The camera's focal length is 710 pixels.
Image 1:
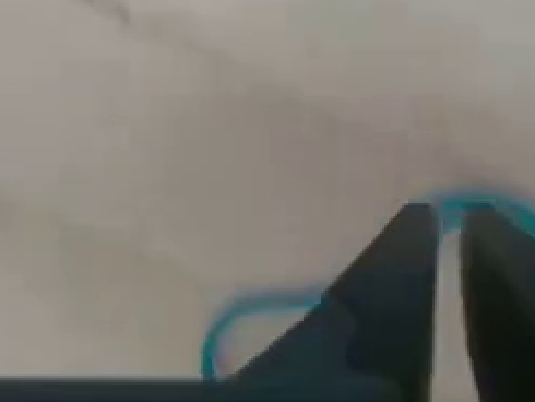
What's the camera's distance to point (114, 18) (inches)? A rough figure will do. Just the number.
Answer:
6
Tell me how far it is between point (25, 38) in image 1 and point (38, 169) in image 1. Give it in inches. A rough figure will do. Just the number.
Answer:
1
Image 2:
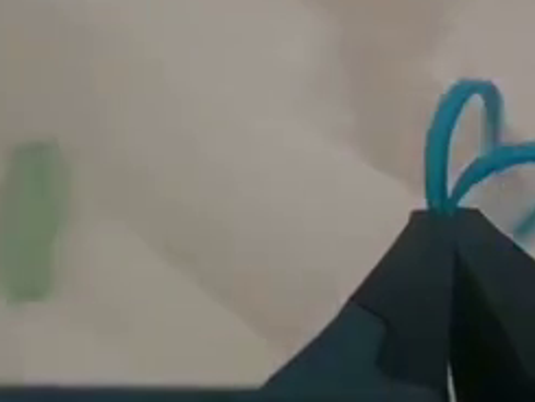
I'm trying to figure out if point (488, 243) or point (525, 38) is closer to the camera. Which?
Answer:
point (488, 243)
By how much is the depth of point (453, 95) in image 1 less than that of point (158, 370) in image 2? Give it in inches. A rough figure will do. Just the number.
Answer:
8
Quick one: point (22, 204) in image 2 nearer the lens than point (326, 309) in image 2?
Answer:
No
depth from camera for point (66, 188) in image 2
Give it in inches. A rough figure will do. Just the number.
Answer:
15
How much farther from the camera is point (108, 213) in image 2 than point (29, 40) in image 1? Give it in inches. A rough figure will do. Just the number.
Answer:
8
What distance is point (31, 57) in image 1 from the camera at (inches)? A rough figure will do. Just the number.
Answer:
6
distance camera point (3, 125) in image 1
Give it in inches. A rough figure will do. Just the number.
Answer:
6
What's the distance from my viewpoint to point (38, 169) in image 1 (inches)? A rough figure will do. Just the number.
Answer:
6
